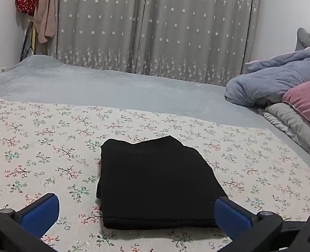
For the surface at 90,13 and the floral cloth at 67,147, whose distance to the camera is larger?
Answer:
the surface at 90,13
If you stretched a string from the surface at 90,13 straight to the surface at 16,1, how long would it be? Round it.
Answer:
about 0.8 m
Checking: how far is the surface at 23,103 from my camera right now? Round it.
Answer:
about 0.8 m
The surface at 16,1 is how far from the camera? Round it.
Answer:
about 2.0 m
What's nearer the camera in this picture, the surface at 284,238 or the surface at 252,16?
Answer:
the surface at 284,238
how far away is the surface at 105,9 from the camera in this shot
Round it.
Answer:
about 2.2 m
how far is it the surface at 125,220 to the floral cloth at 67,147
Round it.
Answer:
about 0.3 m
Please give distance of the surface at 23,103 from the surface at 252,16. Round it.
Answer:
about 2.4 m
